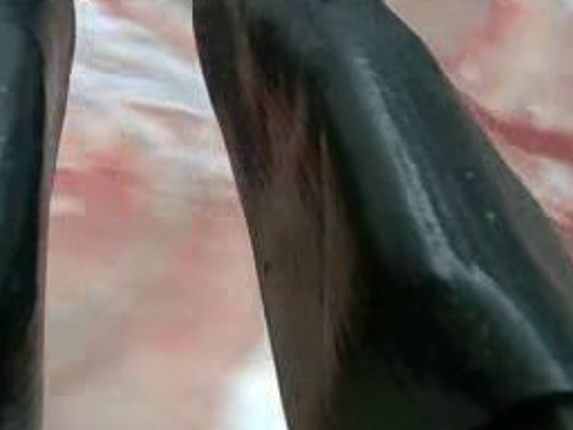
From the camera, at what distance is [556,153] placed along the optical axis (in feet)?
1.048

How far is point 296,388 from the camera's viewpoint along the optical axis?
8.7 centimetres

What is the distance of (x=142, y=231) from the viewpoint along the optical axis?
26.2 centimetres

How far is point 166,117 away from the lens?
306 millimetres

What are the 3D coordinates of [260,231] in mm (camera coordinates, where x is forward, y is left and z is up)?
(92, 3, -2)

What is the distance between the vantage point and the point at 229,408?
0.720 feet

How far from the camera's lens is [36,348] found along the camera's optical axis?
0.074 m

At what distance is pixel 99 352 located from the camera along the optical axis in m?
0.226

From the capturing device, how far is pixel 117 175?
27.8cm

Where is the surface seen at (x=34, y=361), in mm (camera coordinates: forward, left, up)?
(75, 21, -12)

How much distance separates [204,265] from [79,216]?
40 millimetres

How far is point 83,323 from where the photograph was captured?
23.2 cm

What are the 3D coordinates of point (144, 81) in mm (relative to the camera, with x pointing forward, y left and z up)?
(322, 52, 47)
